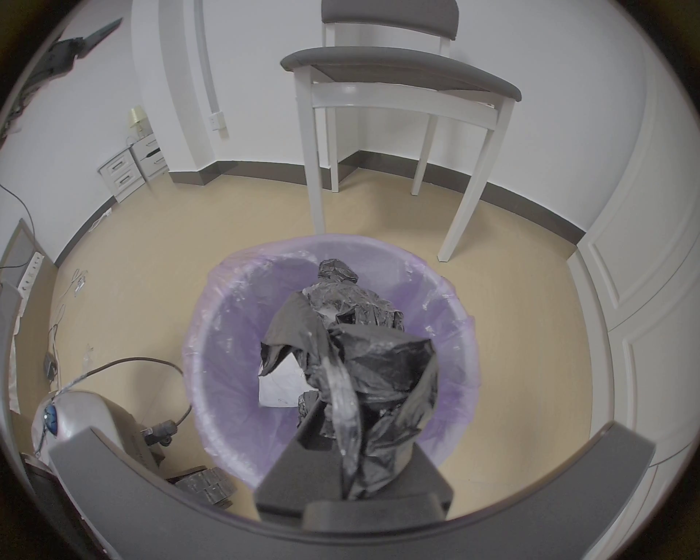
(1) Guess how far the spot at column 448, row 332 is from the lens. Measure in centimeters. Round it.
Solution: The spot at column 448, row 332 sits about 15 centimeters away.
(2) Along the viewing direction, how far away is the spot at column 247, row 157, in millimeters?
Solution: The spot at column 247, row 157 sits about 774 millimeters away.
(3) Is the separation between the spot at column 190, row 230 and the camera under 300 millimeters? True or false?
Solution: False
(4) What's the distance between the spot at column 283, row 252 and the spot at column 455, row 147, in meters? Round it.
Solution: Best guess: 0.86 meters.
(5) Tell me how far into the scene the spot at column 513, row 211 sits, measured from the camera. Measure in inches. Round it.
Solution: The depth is 27 inches.
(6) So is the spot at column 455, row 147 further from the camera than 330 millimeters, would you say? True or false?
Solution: True
